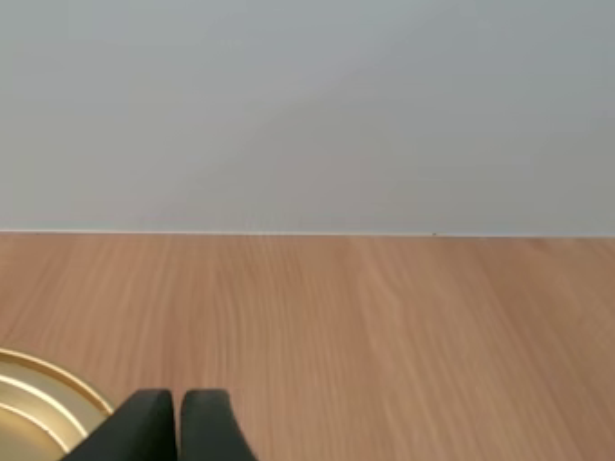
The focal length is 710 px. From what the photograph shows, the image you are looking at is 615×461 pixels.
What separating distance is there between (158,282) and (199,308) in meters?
0.04

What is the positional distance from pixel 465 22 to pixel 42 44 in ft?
0.87

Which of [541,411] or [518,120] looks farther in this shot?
[518,120]

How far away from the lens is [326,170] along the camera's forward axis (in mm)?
486

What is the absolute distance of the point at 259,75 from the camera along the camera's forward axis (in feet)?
1.48

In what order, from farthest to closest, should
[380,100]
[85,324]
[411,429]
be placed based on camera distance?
[380,100]
[85,324]
[411,429]

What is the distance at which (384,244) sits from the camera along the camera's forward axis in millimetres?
499

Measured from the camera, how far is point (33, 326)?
0.40m

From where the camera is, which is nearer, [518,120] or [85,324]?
[85,324]

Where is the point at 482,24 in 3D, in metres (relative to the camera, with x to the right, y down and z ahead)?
(0.107, -0.128, 0.446)

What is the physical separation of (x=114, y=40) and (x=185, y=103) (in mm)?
59

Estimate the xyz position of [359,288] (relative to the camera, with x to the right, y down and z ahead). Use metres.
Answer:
(0.032, 0.036, 0.447)

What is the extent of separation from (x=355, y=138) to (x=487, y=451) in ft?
0.75

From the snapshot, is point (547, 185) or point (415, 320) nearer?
point (415, 320)

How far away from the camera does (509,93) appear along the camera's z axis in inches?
18.42

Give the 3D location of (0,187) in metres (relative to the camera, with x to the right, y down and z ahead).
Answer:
(-0.215, -0.031, 0.479)

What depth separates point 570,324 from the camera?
1.379 ft

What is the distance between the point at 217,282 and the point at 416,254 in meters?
0.14

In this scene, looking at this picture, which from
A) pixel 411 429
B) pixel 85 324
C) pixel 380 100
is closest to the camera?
pixel 411 429

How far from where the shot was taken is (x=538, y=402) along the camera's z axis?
0.36m

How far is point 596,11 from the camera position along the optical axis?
44.6cm

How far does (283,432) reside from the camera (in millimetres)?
329

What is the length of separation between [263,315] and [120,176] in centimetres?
15.0
